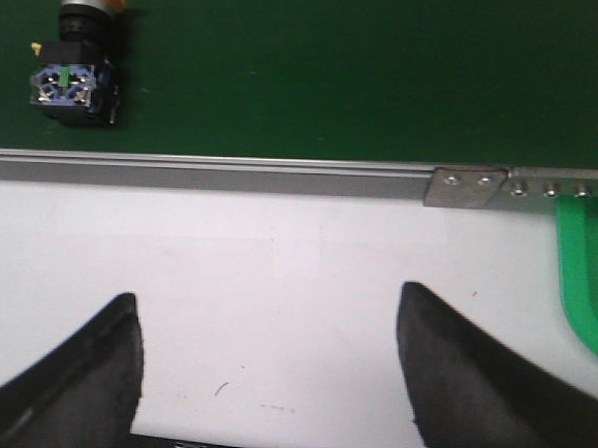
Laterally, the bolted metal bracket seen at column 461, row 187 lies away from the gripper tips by 3.9 in right.
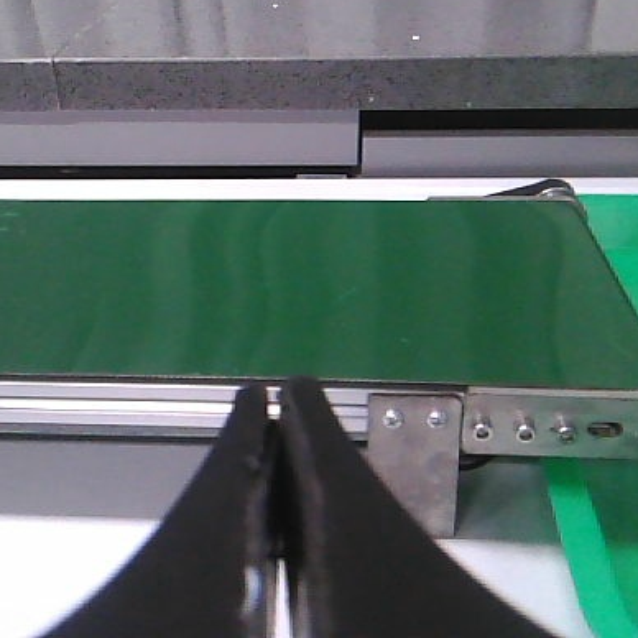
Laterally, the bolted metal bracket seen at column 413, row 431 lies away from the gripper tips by 1.9 in right.
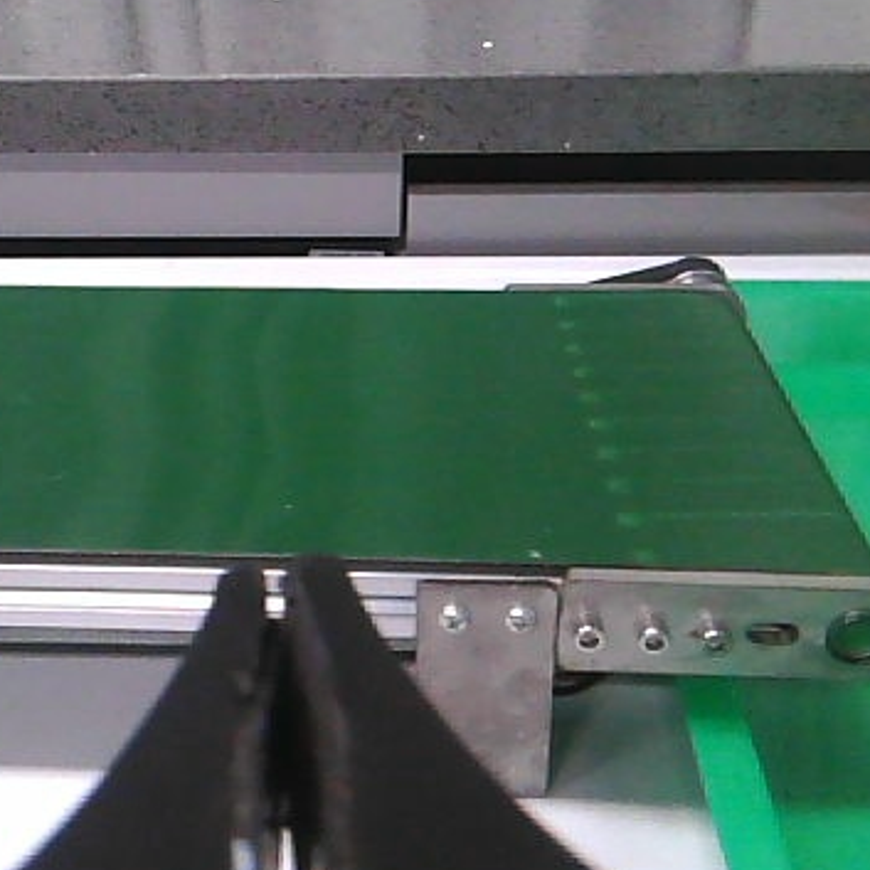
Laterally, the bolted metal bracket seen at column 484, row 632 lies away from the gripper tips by 1.9 in right.
